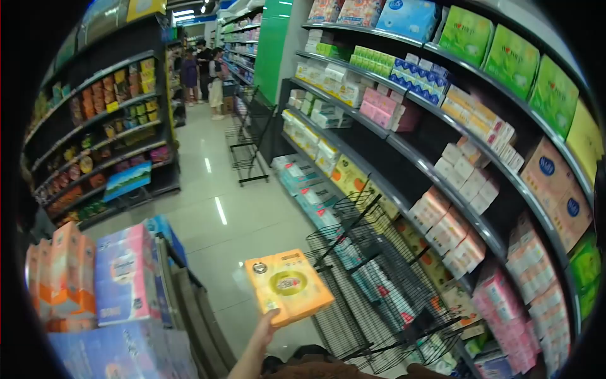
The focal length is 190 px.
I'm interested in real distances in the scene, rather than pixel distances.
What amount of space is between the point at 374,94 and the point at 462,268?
1.146 meters

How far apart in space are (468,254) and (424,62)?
3.309 ft

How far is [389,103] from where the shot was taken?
1.004 metres

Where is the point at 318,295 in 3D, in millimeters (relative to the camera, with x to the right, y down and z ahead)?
(20, 322, 625)

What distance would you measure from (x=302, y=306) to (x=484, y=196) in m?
0.981

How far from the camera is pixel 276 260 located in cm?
71.6

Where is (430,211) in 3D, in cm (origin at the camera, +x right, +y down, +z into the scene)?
(63.9, 4.3, 91.9)

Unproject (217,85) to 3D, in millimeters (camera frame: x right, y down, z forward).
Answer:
(-2150, -2650, 3383)

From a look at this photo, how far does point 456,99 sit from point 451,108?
0.063 meters

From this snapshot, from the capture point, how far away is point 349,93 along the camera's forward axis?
4.017ft

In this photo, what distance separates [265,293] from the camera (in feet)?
1.854

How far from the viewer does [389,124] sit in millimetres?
1072

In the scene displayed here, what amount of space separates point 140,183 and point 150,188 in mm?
362

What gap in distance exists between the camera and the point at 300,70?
5.415 feet

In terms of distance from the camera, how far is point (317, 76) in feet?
4.815

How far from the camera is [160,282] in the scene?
1.676 ft

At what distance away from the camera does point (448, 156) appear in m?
0.807
